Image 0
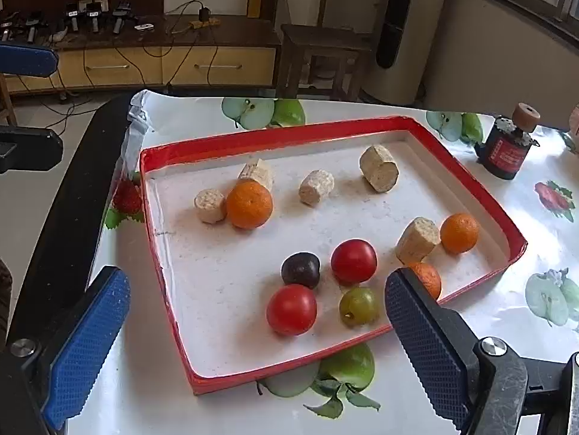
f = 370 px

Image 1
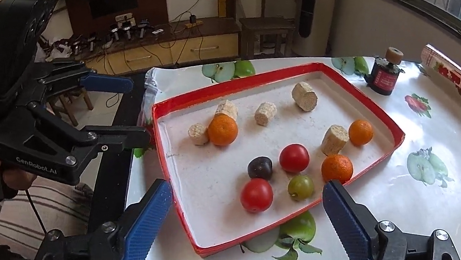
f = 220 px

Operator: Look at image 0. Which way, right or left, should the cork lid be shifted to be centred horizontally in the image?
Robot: left
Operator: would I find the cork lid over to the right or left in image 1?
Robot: right
